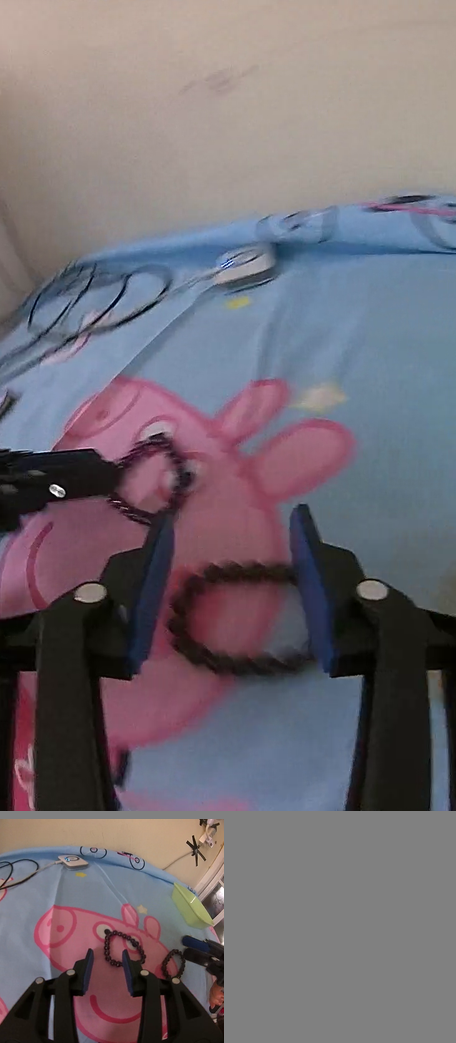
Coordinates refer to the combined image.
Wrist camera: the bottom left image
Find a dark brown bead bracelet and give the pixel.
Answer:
(164,962)

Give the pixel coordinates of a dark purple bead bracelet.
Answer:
(107,947)

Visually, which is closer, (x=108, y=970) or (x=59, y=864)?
(x=108, y=970)

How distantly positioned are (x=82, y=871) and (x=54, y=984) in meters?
0.24

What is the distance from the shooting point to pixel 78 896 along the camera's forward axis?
0.555ft

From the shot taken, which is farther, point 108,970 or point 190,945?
point 190,945

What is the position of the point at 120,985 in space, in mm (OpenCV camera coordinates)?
(11, 65, 116)

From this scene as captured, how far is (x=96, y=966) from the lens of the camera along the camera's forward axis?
119mm

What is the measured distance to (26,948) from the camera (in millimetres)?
97

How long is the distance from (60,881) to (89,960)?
0.17 meters

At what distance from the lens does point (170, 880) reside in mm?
392

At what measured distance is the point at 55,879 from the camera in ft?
0.58

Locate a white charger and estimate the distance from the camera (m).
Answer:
[73,862], 0.215 m

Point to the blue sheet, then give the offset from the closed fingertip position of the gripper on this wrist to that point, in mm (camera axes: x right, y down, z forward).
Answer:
(88, 891), offset (-36, -104, 53)

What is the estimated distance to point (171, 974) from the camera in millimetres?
147

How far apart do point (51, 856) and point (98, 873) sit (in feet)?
0.52

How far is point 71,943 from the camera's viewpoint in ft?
0.40

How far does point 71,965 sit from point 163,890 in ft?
1.17

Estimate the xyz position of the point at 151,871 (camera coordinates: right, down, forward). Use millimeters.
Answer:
(153, -225, 342)

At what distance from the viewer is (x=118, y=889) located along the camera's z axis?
0.22m

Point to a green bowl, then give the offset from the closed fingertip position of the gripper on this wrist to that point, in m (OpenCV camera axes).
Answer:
[190,910], offset (0.220, -0.084, 0.096)

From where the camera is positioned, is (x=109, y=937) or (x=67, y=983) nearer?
(x=67, y=983)
